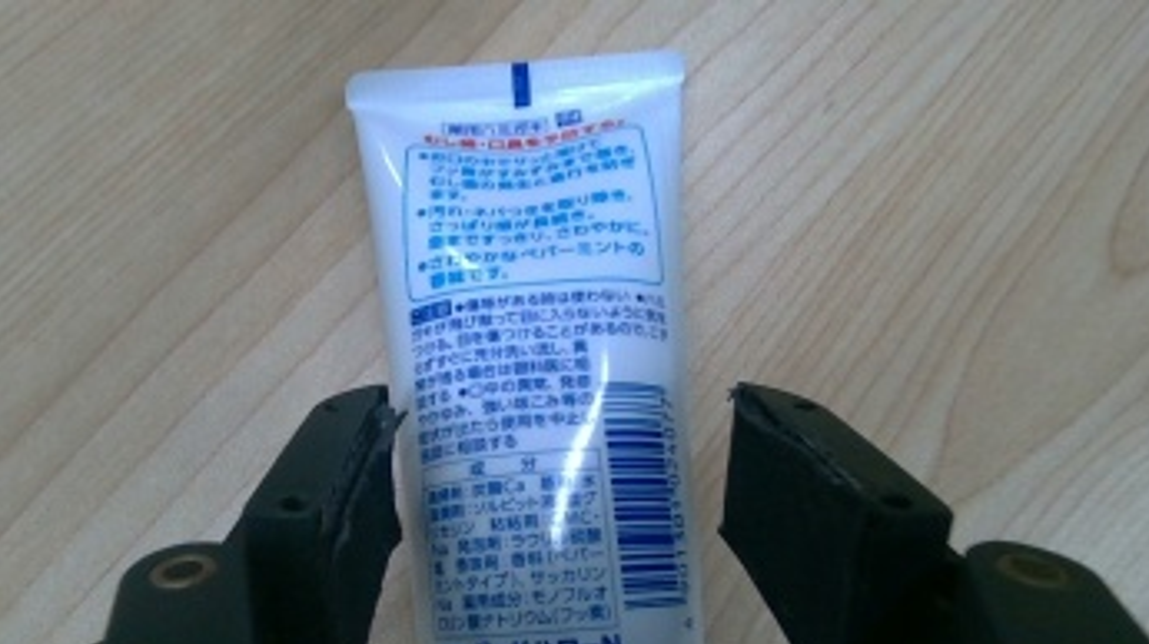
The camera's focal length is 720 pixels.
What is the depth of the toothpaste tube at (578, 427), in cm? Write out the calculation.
Actual size ≈ 4.1 cm
Endpoints: (397, 435), (676, 423)
Apparent size = √((676 − 397)² + (435 − 423)²) = 279 px
Depth = focal length × actual size ÷ apparent size = 720 × 4.1 ÷ 279 = 10.6 cm
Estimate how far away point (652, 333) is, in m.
0.109
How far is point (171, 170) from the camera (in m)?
0.141
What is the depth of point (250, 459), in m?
0.134
